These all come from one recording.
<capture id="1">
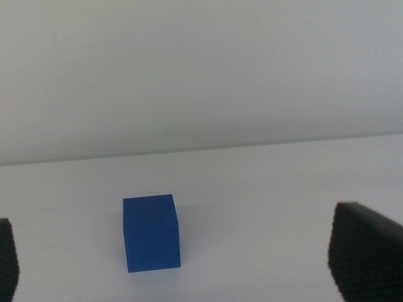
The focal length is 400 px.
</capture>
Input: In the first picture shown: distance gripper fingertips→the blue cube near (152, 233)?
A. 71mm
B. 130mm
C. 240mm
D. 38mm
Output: C. 240mm
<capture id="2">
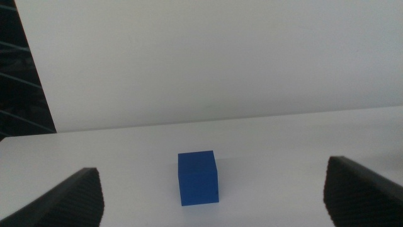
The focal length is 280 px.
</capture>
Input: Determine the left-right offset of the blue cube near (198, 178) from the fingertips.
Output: 7mm to the left
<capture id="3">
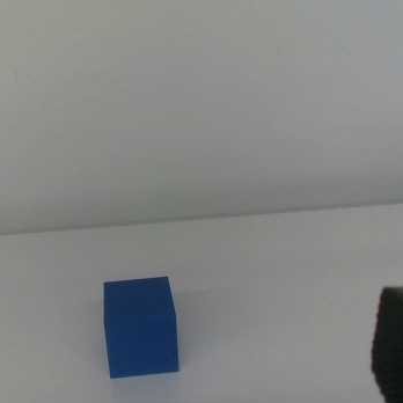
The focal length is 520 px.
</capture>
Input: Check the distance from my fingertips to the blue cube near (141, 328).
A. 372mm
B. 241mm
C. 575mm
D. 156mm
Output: B. 241mm
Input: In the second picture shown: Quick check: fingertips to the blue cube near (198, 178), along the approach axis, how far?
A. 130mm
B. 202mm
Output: B. 202mm
